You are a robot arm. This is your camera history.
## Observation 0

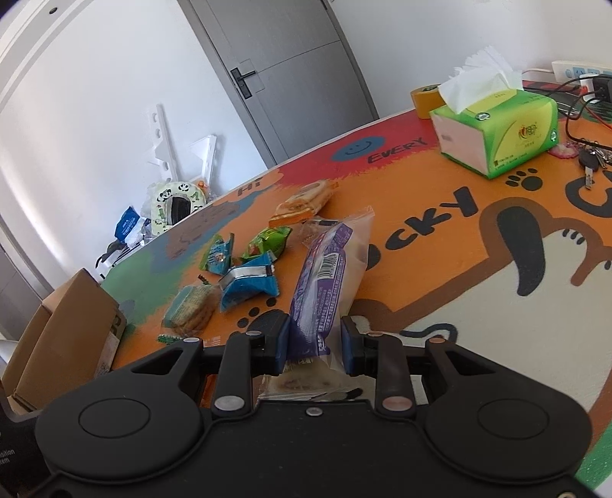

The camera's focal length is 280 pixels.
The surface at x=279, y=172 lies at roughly 0.519 m from the camera.
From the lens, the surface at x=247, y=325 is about 0.229 m away.
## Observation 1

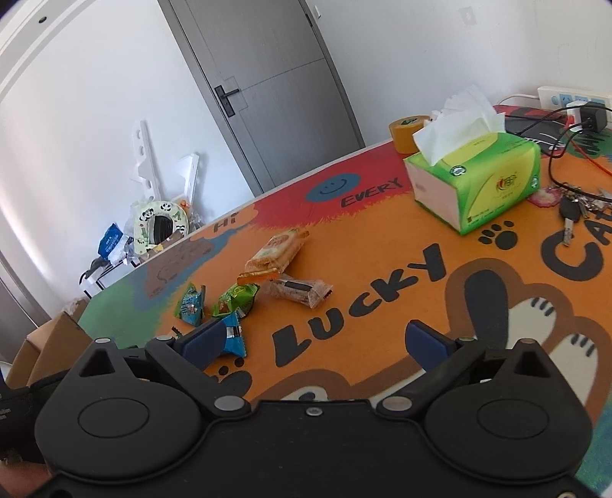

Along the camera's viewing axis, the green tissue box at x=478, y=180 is 0.218 m out.
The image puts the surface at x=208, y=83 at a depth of 1.511 m.
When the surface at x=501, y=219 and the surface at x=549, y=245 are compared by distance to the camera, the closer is the surface at x=549, y=245.
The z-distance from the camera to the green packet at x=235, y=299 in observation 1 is 0.270 m.
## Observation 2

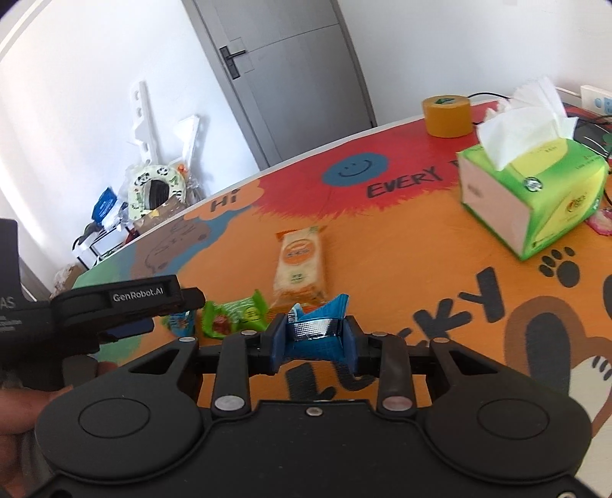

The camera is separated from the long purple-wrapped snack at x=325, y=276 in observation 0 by 0.137 m.
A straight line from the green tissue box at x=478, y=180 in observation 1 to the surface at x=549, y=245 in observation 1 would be 0.090 m long.
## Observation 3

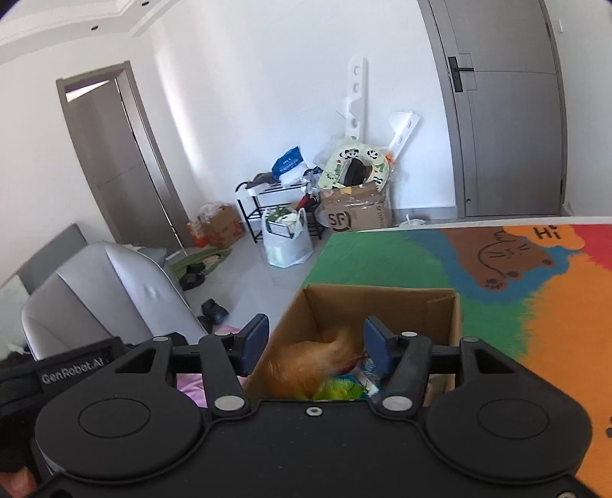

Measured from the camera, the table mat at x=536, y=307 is 0.280 m away.
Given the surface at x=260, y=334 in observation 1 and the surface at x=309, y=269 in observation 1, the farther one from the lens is the surface at x=309, y=269 in observation 1.
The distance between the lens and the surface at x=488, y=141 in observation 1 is 0.236 m.
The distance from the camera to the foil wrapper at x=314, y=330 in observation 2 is 0.127 m.
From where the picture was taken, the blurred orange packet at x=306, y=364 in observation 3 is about 0.234 m away.
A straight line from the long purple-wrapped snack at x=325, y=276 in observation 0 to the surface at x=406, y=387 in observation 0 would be 0.079 m long.
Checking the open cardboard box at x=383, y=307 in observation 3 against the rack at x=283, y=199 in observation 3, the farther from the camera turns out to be the rack.
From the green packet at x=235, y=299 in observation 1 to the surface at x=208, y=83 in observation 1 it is 1.776 m.
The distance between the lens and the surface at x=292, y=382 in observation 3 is 0.230 m.
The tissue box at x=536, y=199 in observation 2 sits 0.148 m from the camera.
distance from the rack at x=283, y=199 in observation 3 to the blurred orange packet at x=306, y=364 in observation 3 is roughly 2.022 m
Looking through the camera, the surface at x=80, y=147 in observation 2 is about 1.403 m away.
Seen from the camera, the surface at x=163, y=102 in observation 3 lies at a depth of 2.092 m.
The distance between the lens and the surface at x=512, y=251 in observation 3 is 0.382 m.
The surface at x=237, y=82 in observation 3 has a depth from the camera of 1.822 m.
